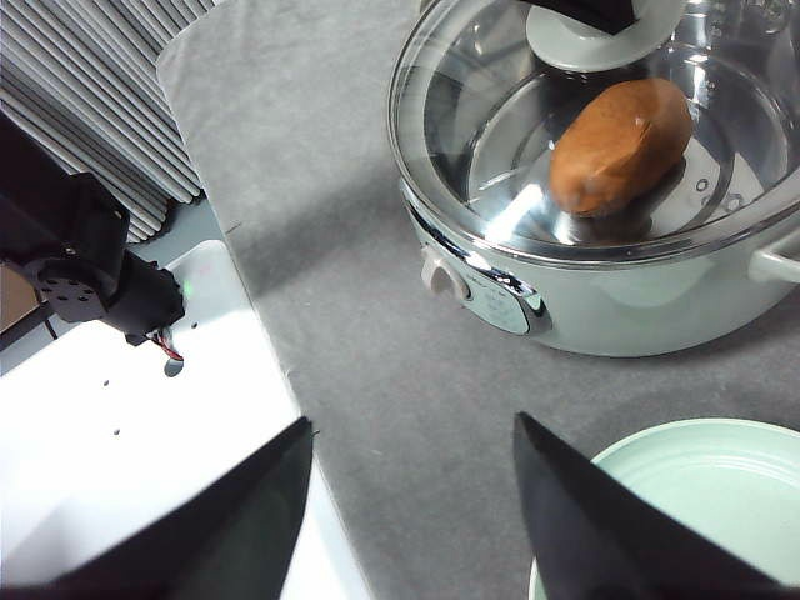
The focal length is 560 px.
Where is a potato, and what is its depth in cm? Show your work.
Position in the image: (621, 144)
Edges: (581, 110), (657, 185)
Span in the image = sqrt((657 - 581)**2 + (185 - 110)**2) = 107 px
True span ~ 6.3 cm
Distance from the camera = focal length * true span / span in the image = 560 * 6.3 / 107 = 33.0 cm
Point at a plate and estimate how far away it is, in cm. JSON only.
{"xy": [699, 499], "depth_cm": 31.0}
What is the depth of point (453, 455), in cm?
37.0
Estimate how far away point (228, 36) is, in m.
0.65
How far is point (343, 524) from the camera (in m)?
0.38
